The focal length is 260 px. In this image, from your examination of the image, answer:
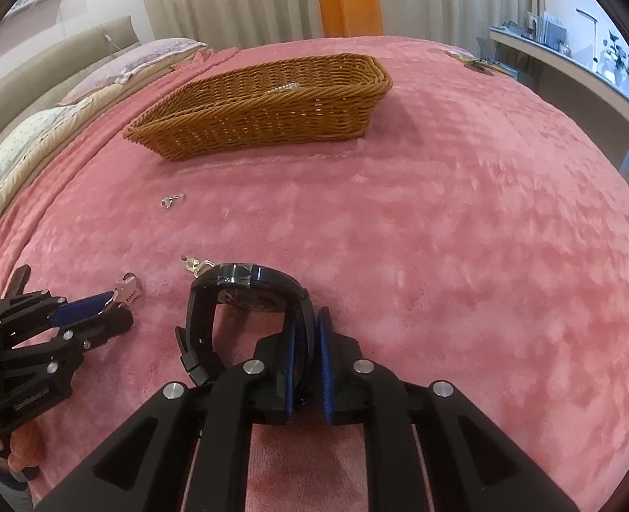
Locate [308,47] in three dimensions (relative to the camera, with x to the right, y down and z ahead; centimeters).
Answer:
(-1.4, -78.7, 74.0)

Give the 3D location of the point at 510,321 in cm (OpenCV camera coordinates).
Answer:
(10.7, 3.5, 10.7)

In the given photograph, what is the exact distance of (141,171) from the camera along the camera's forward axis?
0.26m

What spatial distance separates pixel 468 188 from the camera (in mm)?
171

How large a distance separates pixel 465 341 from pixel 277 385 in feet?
0.30

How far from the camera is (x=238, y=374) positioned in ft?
0.23

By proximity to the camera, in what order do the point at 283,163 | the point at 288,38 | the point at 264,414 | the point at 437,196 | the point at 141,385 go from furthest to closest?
the point at 288,38
the point at 283,163
the point at 437,196
the point at 141,385
the point at 264,414

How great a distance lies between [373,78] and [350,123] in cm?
6.6

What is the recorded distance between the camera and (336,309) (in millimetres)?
127

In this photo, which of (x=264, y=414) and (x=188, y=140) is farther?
(x=188, y=140)

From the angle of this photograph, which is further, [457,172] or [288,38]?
[288,38]

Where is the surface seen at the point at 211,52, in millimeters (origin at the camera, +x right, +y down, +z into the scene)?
(-560, -1131, 1013)

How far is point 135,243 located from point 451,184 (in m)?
0.26

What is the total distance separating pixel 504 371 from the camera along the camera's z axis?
0.303 ft

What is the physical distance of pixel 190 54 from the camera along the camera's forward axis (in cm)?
90.2

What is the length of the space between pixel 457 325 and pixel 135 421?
137 millimetres

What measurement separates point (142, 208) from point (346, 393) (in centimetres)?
24.3

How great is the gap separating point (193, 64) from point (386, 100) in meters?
1.12

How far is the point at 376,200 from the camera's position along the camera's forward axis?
0.566 ft

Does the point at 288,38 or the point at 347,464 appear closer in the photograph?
the point at 347,464

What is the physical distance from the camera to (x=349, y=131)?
0.718 feet

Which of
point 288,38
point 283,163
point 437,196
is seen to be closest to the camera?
point 437,196

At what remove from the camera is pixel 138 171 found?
267 millimetres
